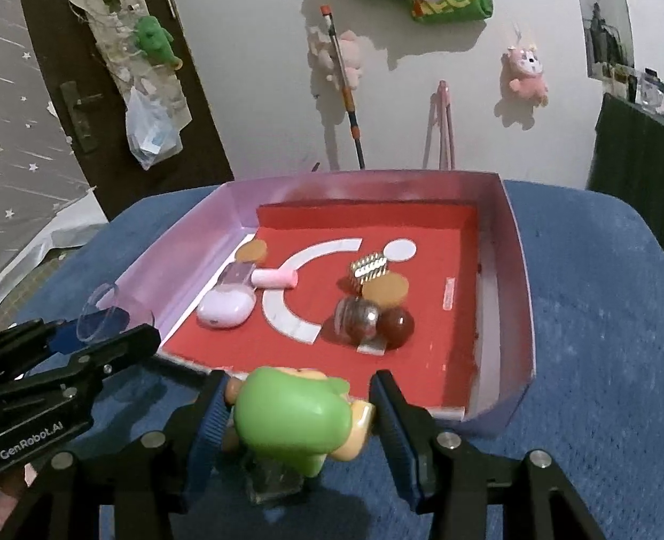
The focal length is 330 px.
camera depth of the surface at [130, 510]:
1.6 inches
camera depth of the surface at [403, 288]:
9.9 inches
camera depth of the surface at [223, 118]:
56.6 inches
camera depth of the surface at [166, 106]:
41.8 inches
